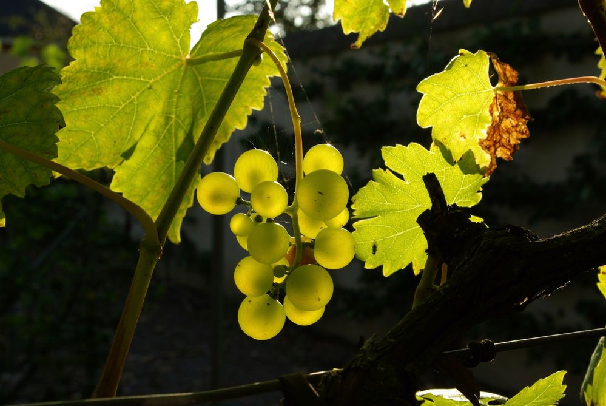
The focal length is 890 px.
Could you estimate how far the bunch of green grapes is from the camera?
11.1 inches
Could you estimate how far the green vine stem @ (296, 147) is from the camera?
11.4 inches
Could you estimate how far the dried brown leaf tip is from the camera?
13.8 inches
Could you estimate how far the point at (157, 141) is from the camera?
14.6 inches
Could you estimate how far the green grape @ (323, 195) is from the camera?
10.9 inches
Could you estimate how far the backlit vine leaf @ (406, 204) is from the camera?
13.7 inches
